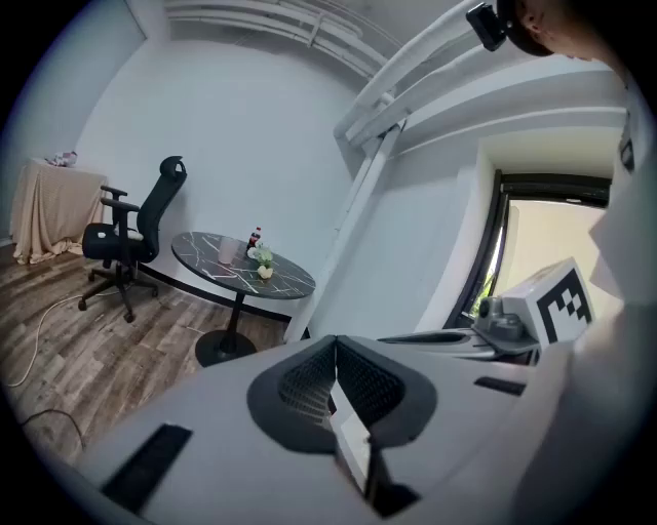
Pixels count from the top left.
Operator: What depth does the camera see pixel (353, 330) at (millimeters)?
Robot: 910 millimeters.
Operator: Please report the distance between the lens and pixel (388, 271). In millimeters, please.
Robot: 853 millimeters.
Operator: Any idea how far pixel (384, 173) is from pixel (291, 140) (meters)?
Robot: 0.910 meters.
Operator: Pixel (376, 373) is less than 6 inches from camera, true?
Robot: Yep.
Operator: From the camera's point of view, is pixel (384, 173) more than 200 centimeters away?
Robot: Nope.
